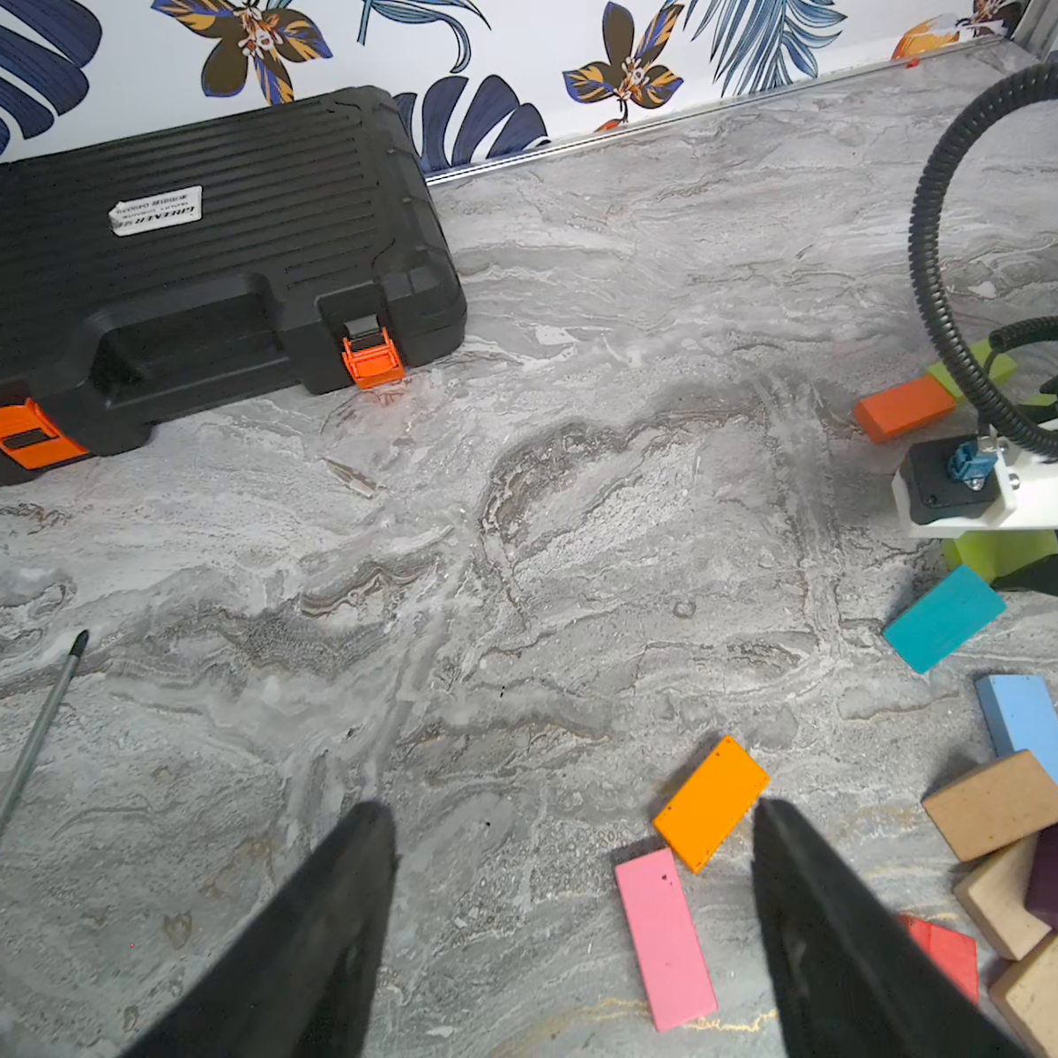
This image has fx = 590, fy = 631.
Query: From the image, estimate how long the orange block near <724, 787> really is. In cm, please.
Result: Approximately 5.7 cm
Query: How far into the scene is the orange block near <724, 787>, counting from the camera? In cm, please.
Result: Approximately 29.8 cm
